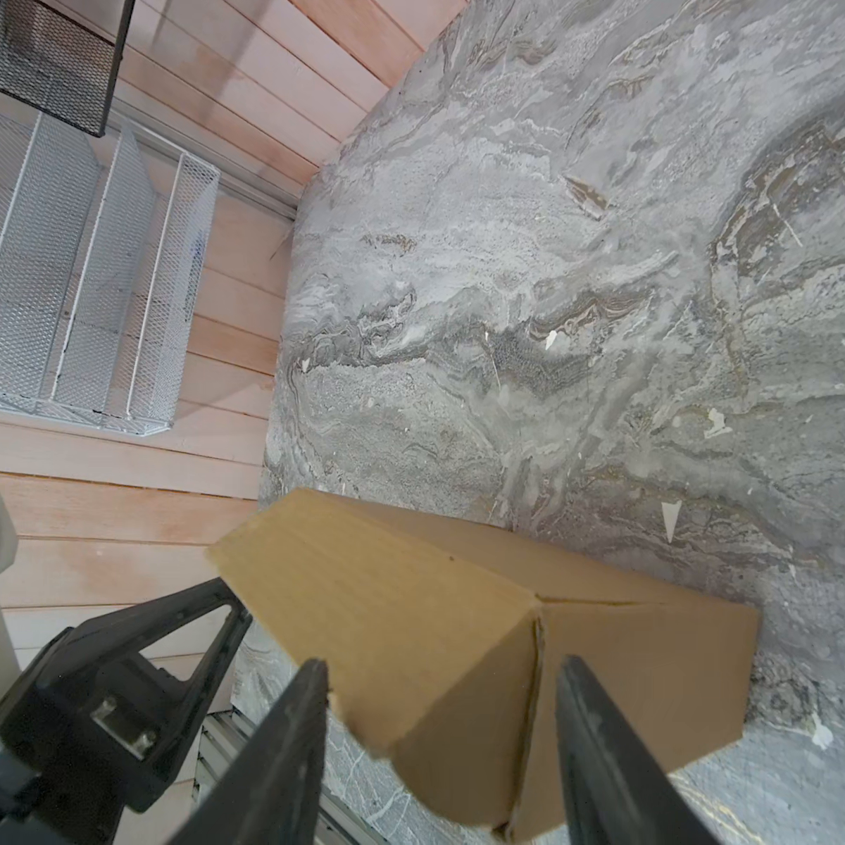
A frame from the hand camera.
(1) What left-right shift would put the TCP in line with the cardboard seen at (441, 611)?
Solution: right: 0.2 cm
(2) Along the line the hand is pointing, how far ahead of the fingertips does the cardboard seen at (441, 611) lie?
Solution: around 2.2 cm
